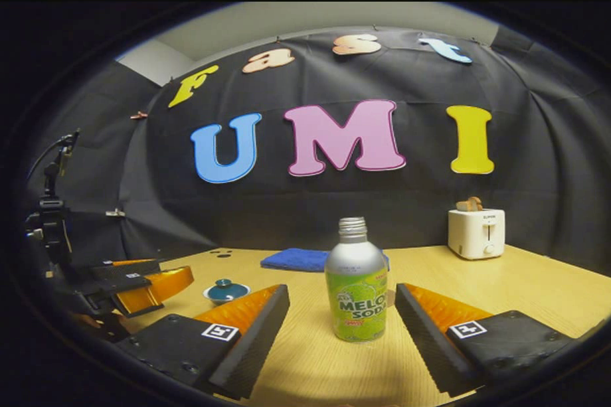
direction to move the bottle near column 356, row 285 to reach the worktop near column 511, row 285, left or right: right
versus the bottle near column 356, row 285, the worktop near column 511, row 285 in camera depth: farther
